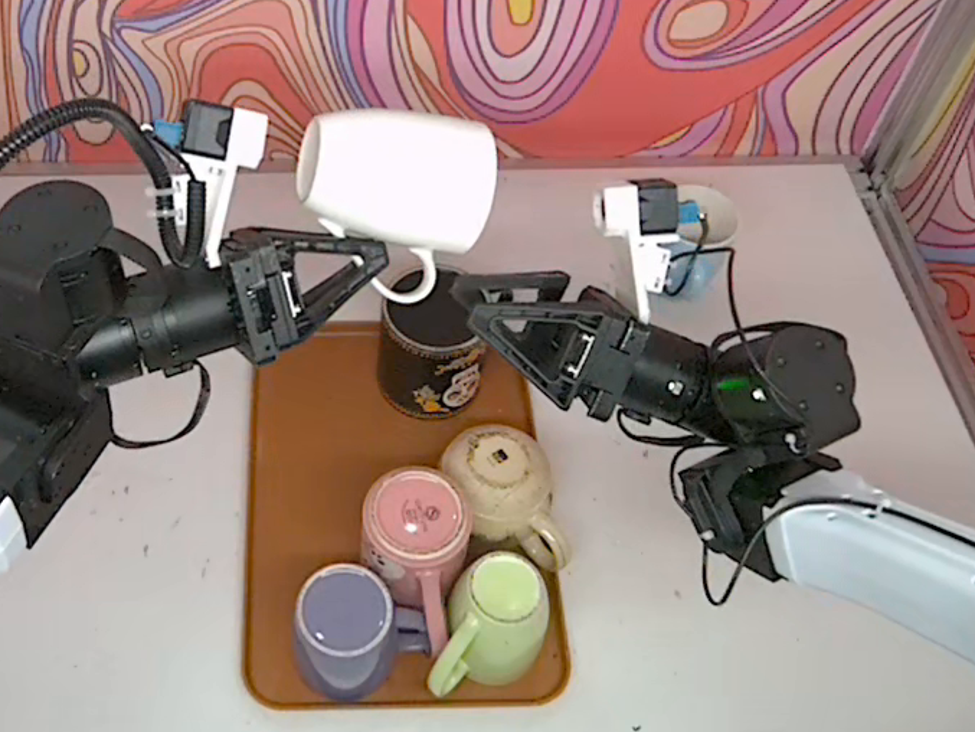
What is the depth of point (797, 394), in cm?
59.3
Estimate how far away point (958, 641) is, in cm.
52.8
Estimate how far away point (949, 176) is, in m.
1.156
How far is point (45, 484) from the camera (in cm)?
53.2
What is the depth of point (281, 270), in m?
0.595
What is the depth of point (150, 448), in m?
0.609
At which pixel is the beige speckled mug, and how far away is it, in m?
(504, 474), 0.882 m
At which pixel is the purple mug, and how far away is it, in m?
(347, 620), 0.812 m
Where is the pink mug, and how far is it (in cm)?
(416, 518), 83.1 cm
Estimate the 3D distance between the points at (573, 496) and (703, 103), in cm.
51.0
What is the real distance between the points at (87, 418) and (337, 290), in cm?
16.4
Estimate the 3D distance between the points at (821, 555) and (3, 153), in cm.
49.5
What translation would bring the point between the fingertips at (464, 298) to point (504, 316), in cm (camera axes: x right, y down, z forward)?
1.9, 0.9, -4.0
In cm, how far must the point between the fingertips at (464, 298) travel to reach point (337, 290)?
9.6
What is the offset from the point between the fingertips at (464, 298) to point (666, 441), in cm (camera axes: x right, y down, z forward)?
13.4, 9.4, 1.9
